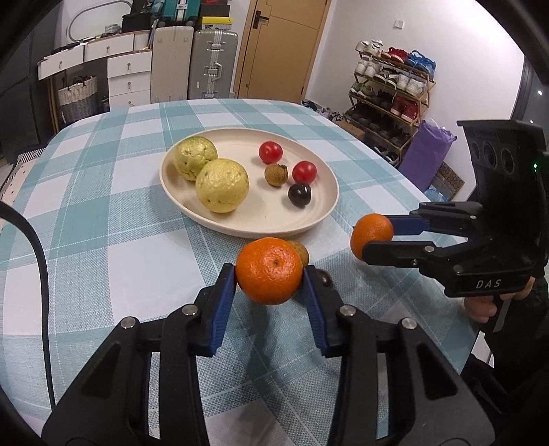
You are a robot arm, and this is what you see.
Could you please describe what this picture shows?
Black grippers hold orange fruits over a table with a checked cloth, on which a plate of round items rests, while suitcases, a door and a shoe rack are visible behind.
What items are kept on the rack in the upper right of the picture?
Shoes
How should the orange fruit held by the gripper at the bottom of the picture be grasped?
Gently, without squeezing hard
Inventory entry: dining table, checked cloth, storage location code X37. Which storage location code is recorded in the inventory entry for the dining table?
The recorded storage location code is X37.
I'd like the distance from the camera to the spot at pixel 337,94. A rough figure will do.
~211 cm
